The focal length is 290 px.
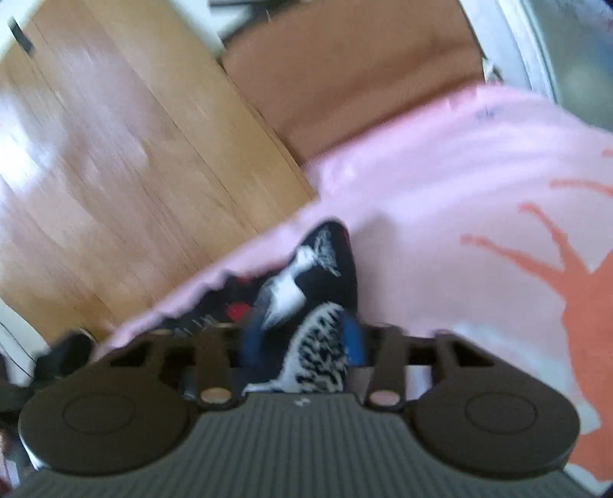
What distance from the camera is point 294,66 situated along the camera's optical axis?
0.275m

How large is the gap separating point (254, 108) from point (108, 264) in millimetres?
330

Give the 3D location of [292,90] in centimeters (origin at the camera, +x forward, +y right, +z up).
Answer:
(29.3, -2.2, 20.4)

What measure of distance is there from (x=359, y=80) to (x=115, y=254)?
1.409 feet

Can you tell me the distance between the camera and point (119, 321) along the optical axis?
44.1 cm

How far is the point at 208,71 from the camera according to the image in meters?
0.259

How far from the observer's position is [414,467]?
0.037m

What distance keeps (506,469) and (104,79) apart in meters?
0.454

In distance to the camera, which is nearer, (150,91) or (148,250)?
(150,91)

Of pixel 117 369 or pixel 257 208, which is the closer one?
pixel 117 369

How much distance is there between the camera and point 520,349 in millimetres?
108

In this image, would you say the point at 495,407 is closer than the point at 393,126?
Yes

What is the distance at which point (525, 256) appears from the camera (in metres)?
0.135

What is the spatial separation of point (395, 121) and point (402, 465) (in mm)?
376

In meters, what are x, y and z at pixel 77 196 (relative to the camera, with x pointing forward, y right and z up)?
(0.308, -0.347, 0.099)

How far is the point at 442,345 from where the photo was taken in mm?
82

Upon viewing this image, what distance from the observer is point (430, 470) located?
0.035 m
